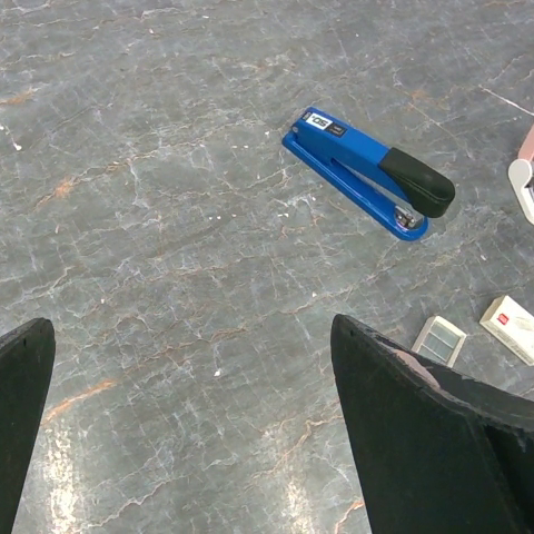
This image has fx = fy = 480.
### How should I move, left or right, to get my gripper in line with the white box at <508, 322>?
right

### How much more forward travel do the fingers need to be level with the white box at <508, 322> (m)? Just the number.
0.137

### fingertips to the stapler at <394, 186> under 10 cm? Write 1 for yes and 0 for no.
0

